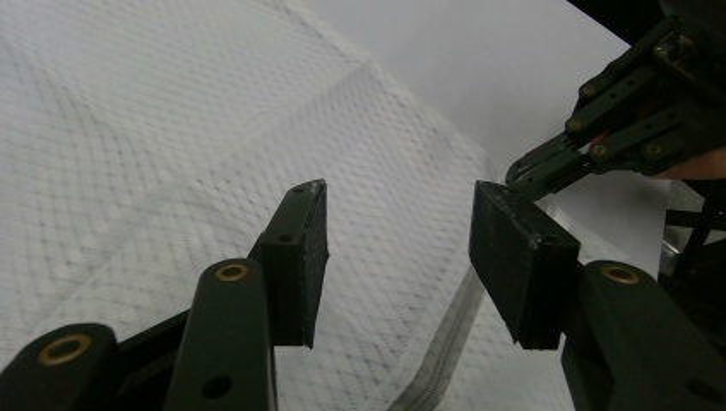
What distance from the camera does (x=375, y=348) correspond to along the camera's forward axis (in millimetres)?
165

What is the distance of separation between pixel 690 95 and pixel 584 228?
0.09 metres

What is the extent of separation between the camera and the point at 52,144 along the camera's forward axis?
159mm

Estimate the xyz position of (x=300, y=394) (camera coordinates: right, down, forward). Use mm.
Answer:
(-25, 75, 147)

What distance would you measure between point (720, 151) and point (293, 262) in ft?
0.72

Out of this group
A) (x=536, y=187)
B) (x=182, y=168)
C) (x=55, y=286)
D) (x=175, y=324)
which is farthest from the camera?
(x=536, y=187)

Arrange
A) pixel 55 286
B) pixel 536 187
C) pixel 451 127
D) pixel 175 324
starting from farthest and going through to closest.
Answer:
pixel 451 127
pixel 536 187
pixel 55 286
pixel 175 324

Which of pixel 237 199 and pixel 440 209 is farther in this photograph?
pixel 440 209

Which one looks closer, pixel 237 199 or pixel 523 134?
pixel 237 199

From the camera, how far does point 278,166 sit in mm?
189

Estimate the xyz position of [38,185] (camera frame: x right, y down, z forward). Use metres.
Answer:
(-0.133, -0.008, 0.151)

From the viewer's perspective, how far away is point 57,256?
142 millimetres

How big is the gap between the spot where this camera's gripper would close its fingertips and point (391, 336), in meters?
0.08

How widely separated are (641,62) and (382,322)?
19.1 centimetres

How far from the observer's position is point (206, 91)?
0.20m

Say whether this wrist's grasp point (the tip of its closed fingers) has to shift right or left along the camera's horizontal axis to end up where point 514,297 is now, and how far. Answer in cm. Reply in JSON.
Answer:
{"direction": "right", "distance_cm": 2.4}

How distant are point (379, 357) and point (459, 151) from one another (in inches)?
5.28

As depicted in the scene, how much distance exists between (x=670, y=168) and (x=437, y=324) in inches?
5.83

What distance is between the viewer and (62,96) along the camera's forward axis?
0.17 meters

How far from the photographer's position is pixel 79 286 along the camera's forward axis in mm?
140

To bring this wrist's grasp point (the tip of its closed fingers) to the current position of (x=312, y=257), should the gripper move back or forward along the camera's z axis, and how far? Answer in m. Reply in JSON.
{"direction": "back", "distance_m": 0.022}

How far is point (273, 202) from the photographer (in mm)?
179

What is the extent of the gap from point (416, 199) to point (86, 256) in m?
0.15

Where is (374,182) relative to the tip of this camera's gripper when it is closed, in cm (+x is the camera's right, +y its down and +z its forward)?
(-0.4, -1.5, 9.2)

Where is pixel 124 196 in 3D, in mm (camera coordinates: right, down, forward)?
(-103, -4, 159)

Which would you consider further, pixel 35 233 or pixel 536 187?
pixel 536 187

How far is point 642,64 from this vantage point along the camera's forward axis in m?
0.20
